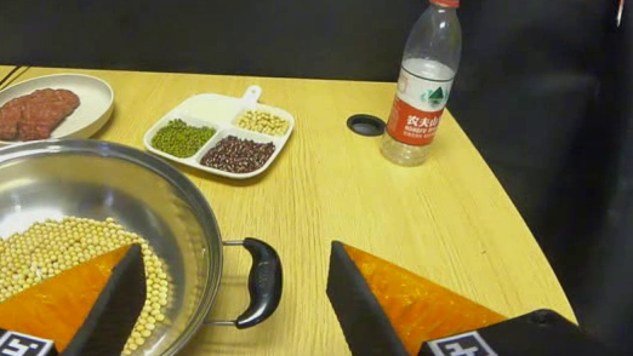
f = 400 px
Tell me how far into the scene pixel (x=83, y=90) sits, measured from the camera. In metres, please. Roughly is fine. 0.50m
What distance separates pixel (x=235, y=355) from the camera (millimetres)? 251mm
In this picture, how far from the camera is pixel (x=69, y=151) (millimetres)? 307mm
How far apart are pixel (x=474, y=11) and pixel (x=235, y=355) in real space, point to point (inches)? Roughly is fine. 26in
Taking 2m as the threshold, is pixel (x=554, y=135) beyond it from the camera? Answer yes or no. no
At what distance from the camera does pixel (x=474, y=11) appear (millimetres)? 586mm
